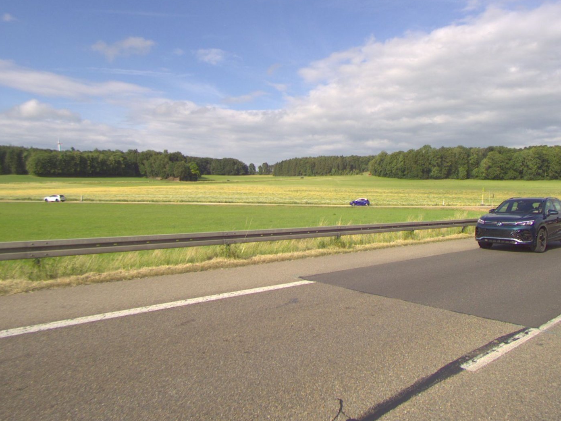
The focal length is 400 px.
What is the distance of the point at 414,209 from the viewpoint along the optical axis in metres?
70.5

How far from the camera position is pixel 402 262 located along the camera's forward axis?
9.68m

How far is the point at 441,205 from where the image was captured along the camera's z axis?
75.4m

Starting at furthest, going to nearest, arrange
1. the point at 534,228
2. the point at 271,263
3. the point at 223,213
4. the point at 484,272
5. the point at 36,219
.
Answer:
the point at 223,213 → the point at 36,219 → the point at 534,228 → the point at 271,263 → the point at 484,272

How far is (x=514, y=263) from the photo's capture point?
30.9 feet

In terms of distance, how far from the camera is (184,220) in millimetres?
46872

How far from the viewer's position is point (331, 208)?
2826 inches

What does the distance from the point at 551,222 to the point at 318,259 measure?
7489 millimetres

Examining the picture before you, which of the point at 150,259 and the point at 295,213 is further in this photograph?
the point at 295,213

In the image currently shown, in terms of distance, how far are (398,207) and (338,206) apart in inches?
439

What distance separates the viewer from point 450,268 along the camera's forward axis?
8734mm

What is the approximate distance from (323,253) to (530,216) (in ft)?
20.3

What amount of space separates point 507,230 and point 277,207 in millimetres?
62732

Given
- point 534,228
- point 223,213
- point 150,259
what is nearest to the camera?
point 534,228

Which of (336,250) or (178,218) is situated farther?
(178,218)

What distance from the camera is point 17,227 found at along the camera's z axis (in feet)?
127

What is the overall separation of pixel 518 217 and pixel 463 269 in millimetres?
4338

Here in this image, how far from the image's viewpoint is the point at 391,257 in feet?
34.1

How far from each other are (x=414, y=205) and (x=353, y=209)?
1386 cm

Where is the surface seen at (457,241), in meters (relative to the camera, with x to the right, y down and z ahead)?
(6.54, 1.10, 14.55)

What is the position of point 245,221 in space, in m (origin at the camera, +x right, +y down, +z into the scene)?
(-3.81, 1.19, 44.71)

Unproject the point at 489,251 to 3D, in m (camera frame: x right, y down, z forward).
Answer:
(6.18, 1.16, 11.65)

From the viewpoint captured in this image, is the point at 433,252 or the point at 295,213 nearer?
the point at 433,252
